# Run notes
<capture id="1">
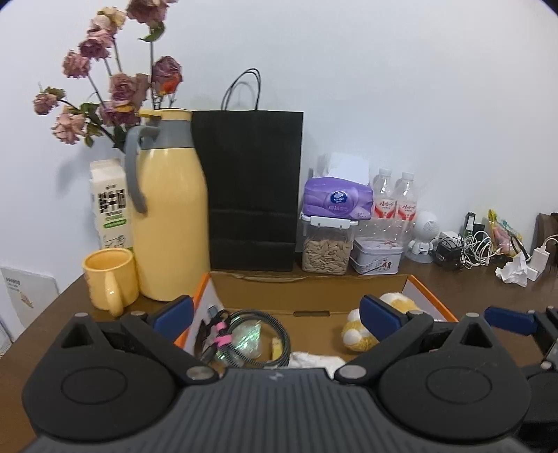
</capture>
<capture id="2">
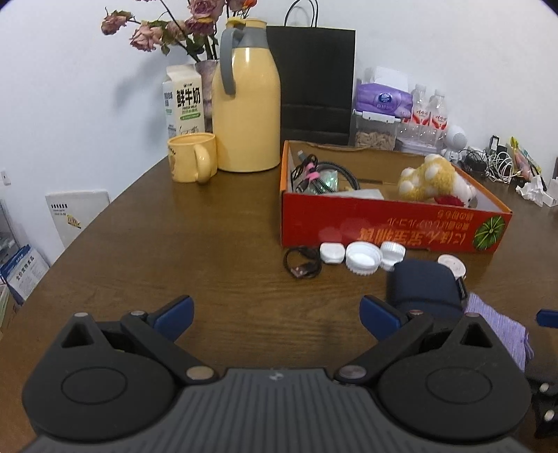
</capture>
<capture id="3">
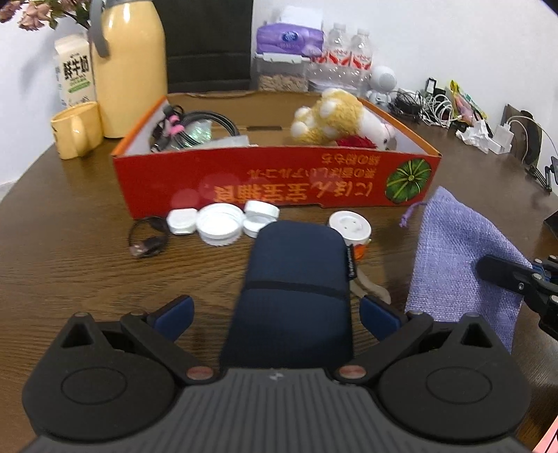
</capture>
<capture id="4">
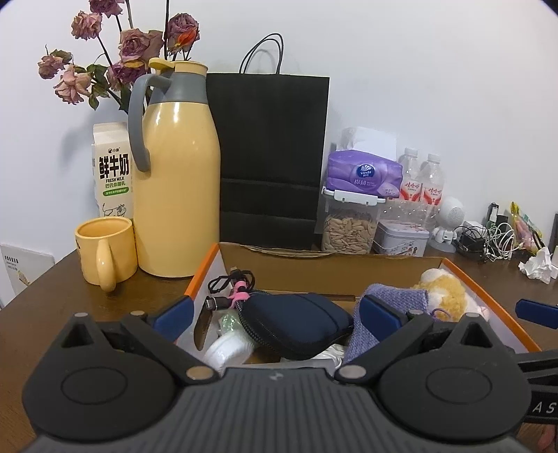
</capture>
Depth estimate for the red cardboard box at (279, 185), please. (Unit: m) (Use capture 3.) 0.229 m
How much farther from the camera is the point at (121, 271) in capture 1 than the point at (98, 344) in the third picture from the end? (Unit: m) 0.289 m
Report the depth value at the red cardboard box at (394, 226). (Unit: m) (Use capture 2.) 0.272 m
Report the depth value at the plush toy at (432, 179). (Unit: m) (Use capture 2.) 0.324 m
